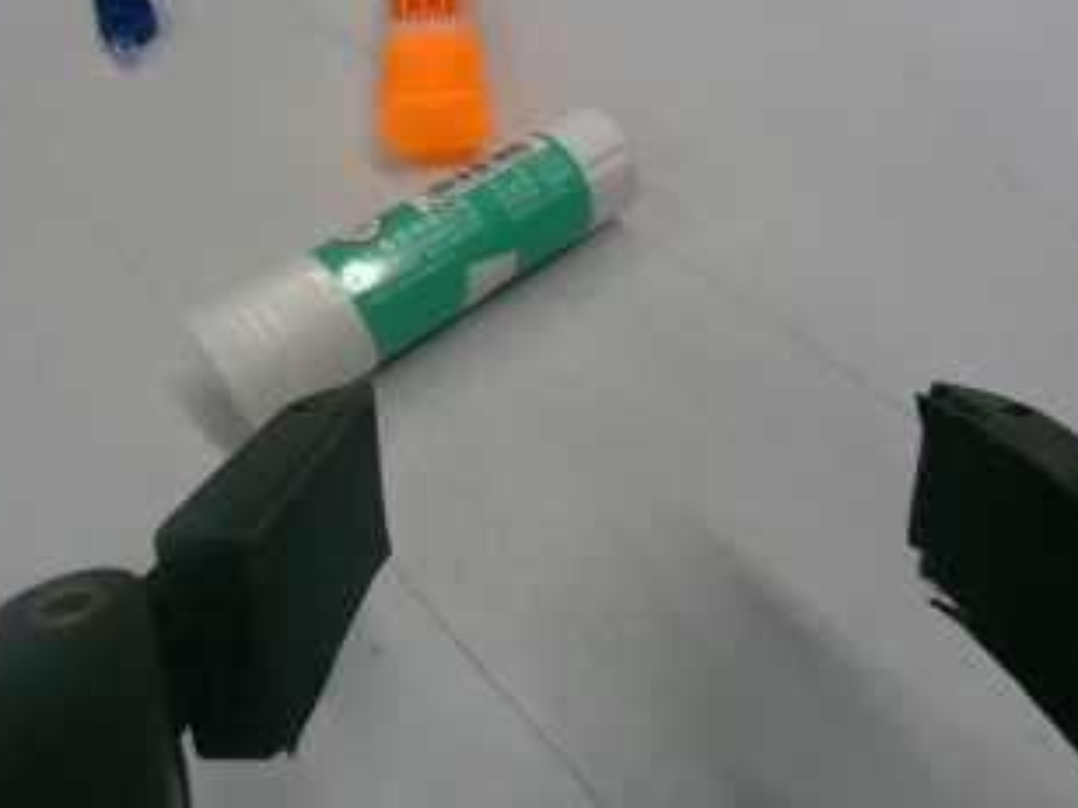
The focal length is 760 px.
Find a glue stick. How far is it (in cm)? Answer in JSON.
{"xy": [299, 330], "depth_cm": 13.7}
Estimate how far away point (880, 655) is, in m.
0.124
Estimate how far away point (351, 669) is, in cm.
12.2
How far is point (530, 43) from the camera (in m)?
0.231
